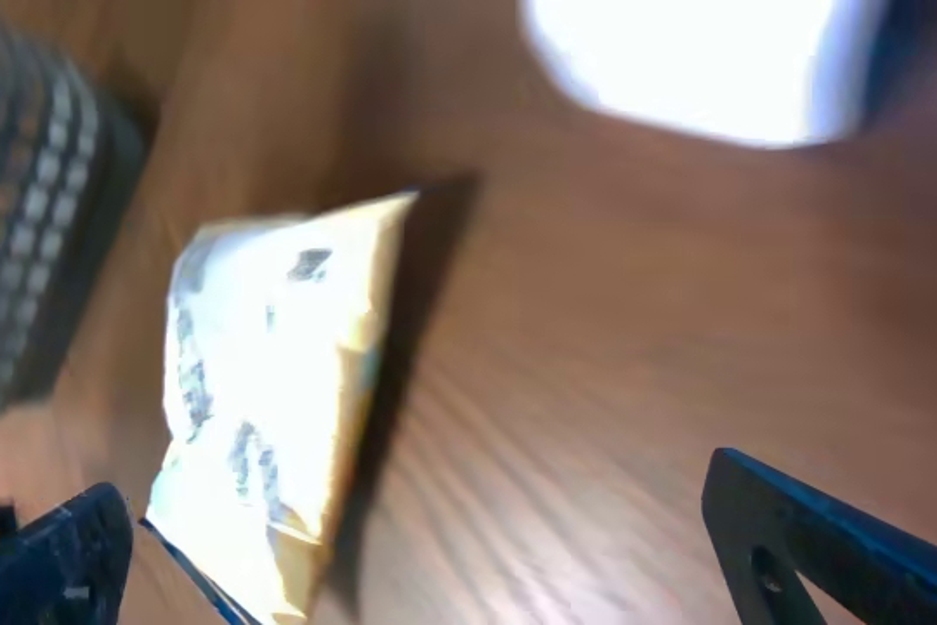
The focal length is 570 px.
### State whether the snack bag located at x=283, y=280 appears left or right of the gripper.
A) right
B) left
B

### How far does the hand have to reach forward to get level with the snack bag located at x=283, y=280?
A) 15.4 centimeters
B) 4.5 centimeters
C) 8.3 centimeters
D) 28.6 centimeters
A

